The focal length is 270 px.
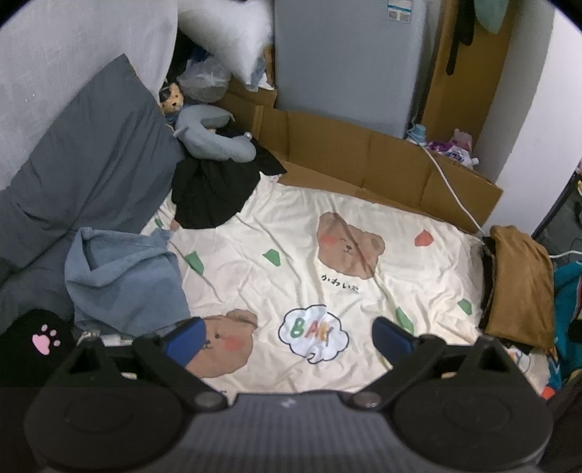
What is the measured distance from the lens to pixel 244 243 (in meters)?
0.706

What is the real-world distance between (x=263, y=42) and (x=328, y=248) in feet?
2.192

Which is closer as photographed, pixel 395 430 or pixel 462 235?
pixel 395 430

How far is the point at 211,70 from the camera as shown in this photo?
26.40 inches

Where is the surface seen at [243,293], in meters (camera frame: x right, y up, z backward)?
(-0.113, -0.085, -0.630)

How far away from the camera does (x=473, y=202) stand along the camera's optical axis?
0.668 meters

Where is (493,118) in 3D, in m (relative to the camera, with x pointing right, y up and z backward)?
(0.701, 0.482, -0.641)

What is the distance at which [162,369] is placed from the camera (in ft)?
0.232

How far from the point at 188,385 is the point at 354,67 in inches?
32.96

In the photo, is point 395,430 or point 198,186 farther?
point 198,186

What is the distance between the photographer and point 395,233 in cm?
74.0

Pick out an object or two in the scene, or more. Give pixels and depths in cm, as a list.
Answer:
- folded brown garment (520,283): 51.0 cm
- crumpled light blue garment (123,279): 50.1 cm
- black garment (210,192): 73.0 cm
- dark grey pillow (84,175): 48.6 cm
- small doll (171,99): 69.0 cm
- cream bear-print sheet (326,225): 75.0 cm

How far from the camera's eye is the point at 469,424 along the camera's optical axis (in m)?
0.042

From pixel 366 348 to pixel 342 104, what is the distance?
69.8 centimetres

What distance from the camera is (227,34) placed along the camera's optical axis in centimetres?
58.1

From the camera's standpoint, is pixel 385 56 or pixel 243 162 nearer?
pixel 385 56

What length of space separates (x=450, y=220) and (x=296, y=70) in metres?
0.685

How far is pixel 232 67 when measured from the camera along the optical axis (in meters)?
0.673
